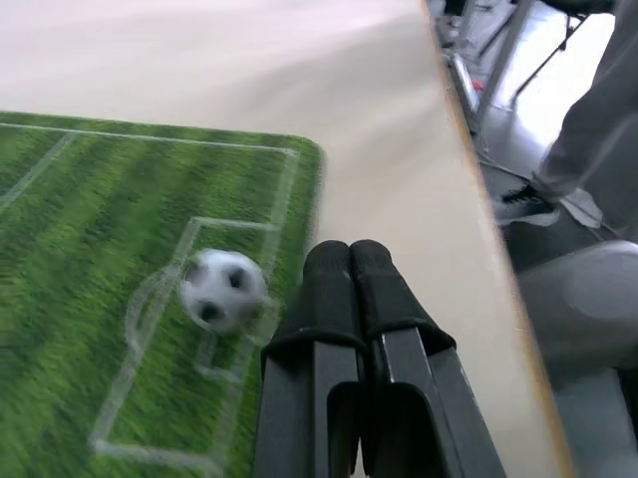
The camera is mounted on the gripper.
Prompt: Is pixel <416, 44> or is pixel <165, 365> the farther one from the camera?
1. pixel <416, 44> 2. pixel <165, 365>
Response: 1.

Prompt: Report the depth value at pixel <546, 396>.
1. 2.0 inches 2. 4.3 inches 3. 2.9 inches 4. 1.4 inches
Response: 2.

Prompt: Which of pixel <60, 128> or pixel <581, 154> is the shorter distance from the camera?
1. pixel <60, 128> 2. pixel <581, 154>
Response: 1.

